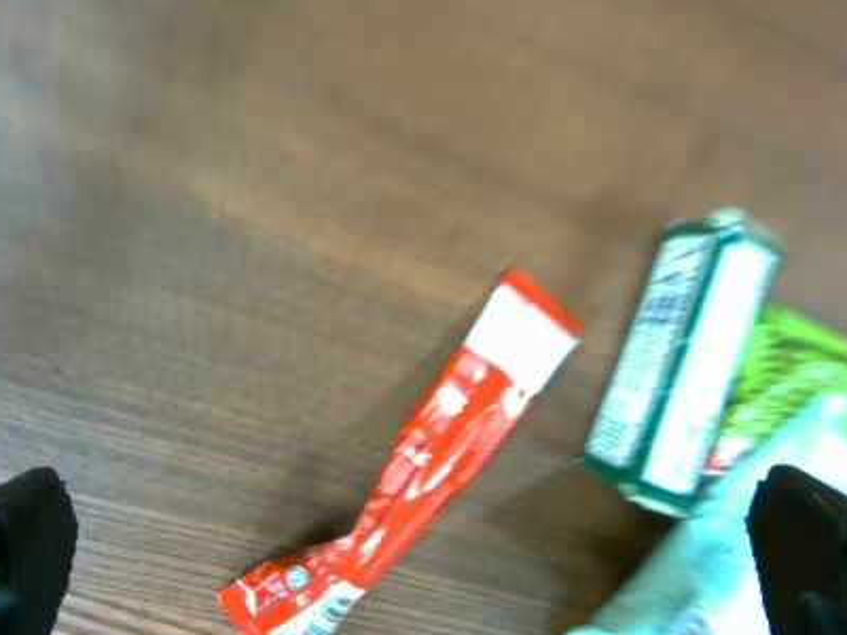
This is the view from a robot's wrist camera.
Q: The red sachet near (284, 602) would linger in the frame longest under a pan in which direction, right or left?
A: Left
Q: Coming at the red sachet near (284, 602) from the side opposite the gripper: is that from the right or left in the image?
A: Left
